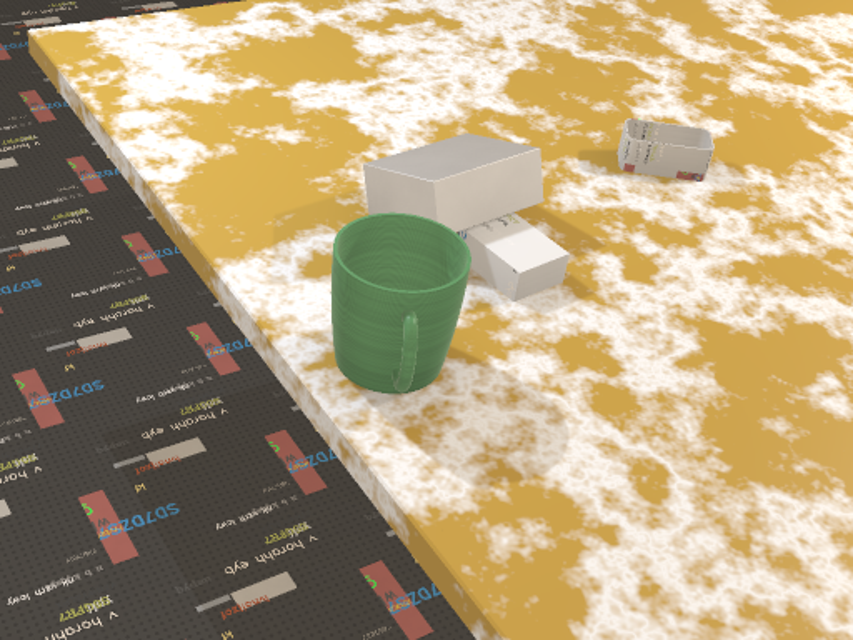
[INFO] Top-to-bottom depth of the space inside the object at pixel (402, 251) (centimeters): 9.5
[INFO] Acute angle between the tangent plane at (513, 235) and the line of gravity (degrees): 90
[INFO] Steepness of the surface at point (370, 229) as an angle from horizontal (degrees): 89
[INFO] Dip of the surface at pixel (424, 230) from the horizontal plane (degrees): 89
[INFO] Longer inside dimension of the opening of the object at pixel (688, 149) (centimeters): 8.4
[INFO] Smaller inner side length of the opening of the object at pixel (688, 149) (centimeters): 4.2
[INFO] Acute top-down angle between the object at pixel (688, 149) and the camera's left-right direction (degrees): 3
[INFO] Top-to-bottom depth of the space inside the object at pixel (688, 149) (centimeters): 3.4
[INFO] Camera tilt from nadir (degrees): 52
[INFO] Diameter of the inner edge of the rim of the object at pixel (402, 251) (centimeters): 9.4
